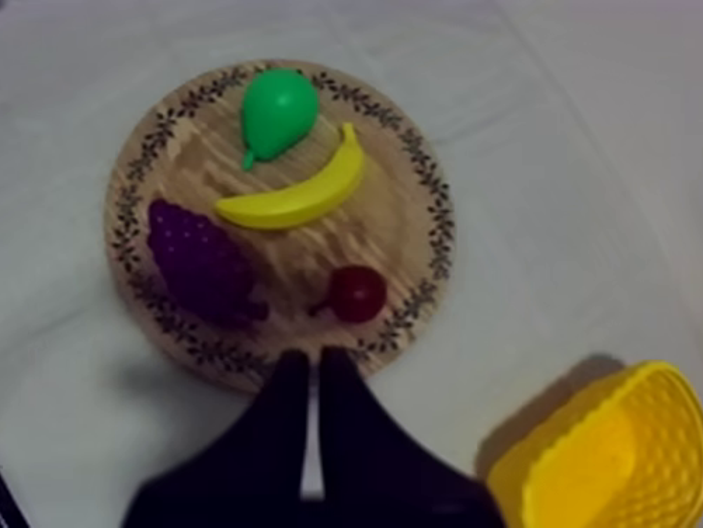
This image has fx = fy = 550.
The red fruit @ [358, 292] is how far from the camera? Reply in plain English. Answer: The camera is separated from the red fruit @ [358, 292] by 42.7 cm.
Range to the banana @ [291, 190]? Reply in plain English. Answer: From the lens, the banana @ [291, 190] is about 44.0 cm away.
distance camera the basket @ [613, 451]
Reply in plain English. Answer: The basket @ [613, 451] has a depth from the camera of 50.0 cm.
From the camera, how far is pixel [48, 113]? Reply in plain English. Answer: The distance between the lens and pixel [48, 113] is 43.6 cm.
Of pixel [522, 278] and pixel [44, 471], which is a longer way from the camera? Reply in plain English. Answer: Of pixel [522, 278] and pixel [44, 471], the more remote from the camera is pixel [522, 278].
